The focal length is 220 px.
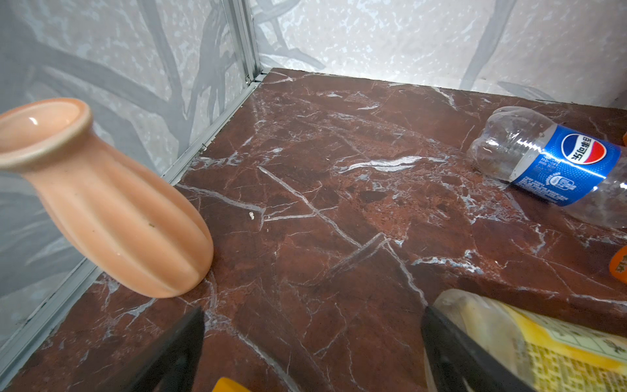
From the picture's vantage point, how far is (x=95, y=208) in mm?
99

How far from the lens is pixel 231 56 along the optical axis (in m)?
0.40

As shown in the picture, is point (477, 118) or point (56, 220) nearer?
point (56, 220)

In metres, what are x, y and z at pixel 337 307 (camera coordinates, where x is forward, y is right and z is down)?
(0.163, 0.019, 0.078)

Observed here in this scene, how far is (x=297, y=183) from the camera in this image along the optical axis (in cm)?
23.6

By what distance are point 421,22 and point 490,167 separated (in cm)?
23.7

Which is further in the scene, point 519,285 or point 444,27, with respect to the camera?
point 444,27

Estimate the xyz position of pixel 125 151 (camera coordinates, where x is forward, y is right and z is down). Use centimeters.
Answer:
(26.2, -22.3, -4.9)

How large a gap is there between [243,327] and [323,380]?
2.46 inches

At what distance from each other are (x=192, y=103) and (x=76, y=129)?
295 millimetres

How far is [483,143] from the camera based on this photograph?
0.721ft

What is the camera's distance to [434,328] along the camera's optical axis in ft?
0.28

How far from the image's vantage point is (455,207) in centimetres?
21.4

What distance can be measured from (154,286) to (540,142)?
323 mm

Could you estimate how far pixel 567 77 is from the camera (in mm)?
322

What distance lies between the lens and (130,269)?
0.12 metres

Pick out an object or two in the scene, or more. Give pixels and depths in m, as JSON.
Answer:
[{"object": "terracotta vase", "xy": [112, 210], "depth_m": 0.103}, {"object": "yellow-label bottle", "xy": [543, 346], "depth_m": 0.094}, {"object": "blue-label bottle", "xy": [556, 163], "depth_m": 0.188}]

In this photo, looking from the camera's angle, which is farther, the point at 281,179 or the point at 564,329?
the point at 281,179
